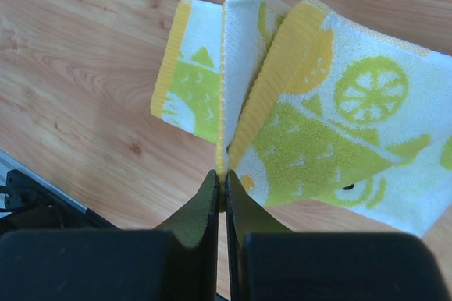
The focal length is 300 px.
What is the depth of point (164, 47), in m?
0.308
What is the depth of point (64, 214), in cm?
40.8
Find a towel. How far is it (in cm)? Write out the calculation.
Pixel: (406, 154)
Edge pixels: (336, 204), (376, 33)
Size in the image = sqrt((376 - 336)^2 + (204 - 33)^2) = 176 px
Real size: about 12.2 cm
Distance = focal length * real size / size in the image = 300 * 12.2 / 176 = 20.8 cm
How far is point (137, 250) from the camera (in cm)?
3.3
